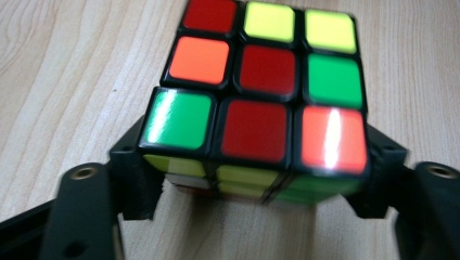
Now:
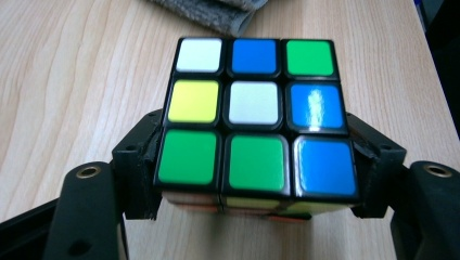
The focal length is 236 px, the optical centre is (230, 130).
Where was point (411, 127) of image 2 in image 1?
[437, 95]
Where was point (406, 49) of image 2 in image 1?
[441, 24]
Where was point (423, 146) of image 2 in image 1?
[447, 113]
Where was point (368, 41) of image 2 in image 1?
[404, 12]
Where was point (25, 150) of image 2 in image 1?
[57, 64]
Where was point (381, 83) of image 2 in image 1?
[412, 52]
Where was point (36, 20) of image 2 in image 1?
out of view
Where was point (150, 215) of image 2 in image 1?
on the gripper
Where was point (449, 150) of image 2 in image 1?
out of view
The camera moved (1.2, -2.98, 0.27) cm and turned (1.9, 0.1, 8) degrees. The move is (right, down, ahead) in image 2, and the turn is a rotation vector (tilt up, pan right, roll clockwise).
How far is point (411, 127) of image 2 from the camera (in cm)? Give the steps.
Same point in image 1: (437, 95)
Lens distortion: small
With the camera's turn undone = (437, 95) rotated by (-1.9, -0.1, -8) degrees = (429, 75)
Disparity in y = 75 - 127 = -52 px
Pixels from centre = 75 - 130 = -55 px
Depth = (focal length · move down - pixels from centre · move ahead) / disparity = (236 · (-2.98) - (-55) · 0.27) / (-52) = (-703.28 - (-14.85)) / (-52) = -688.43 / (-52) = 13.2 cm
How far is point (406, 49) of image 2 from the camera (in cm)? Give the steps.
Same point in image 1: (441, 24)
Lens distortion: small
With the camera's turn undone = (441, 24) rotated by (-1.9, -0.1, -8) degrees = (421, 6)
Disparity in y = 6 - 49 = -43 px
Pixels from centre = 6 - 130 = -124 px
Depth = (focal length · move down - pixels from centre · move ahead) / disparity = (236 · (-2.98) - (-124) · 0.27) / (-43) = (-703.28 - (-33.48)) / (-43) = -669.8 / (-43) = 15.6 cm
